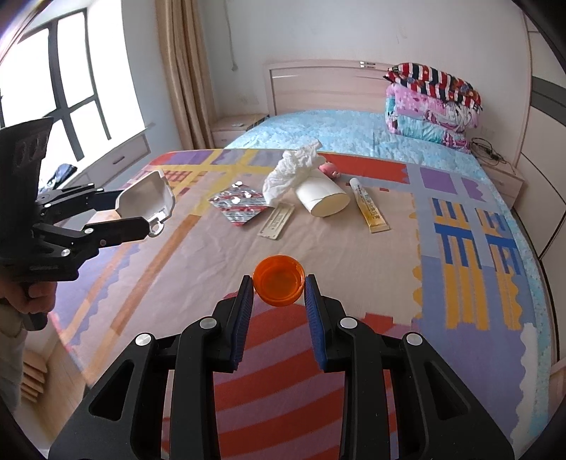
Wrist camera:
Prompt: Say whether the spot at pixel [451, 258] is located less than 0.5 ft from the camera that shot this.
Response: Nope.

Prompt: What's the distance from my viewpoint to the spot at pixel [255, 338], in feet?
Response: Around 0.6 ft.

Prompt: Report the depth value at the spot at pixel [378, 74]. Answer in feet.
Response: Around 4.0 ft.

